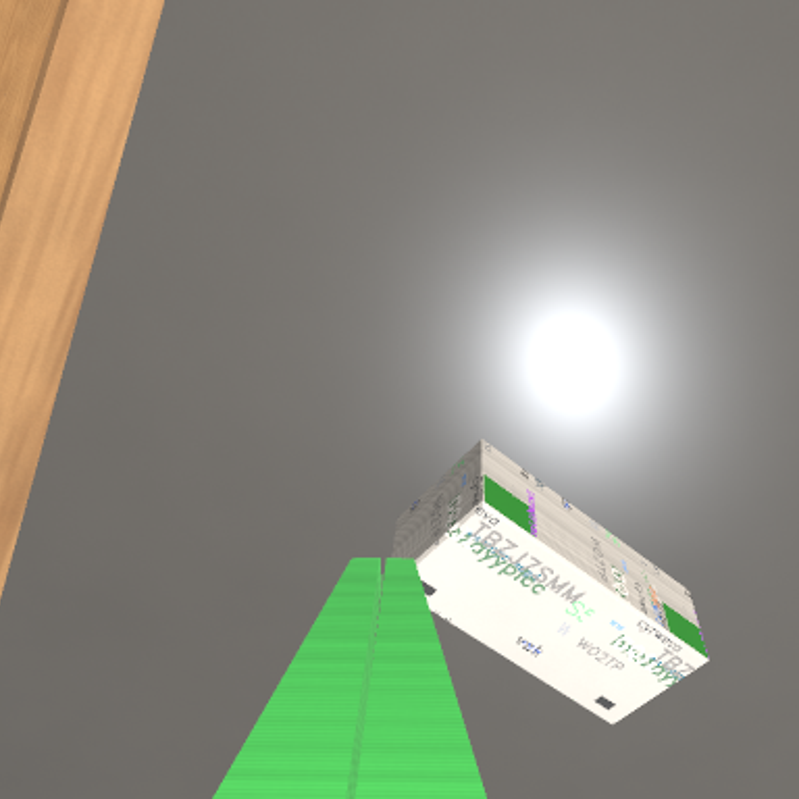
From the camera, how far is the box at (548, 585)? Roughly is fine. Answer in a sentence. The range from the camera to the box is 0.20 m.
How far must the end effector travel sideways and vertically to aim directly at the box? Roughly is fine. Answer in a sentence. Lining the jaws up with the box requires a translation of 0.03 m right and 0.06 m down.
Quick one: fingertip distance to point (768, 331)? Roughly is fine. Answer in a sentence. From the fingertips, the distance to point (768, 331) comes to 0.12 m.
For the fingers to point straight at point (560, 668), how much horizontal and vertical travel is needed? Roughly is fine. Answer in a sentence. Lining the jaws up with point (560, 668) requires a translation of 0.03 m right and 0.09 m down.
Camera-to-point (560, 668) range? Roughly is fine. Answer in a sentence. Measured from the camera, point (560, 668) is 0.21 m away.
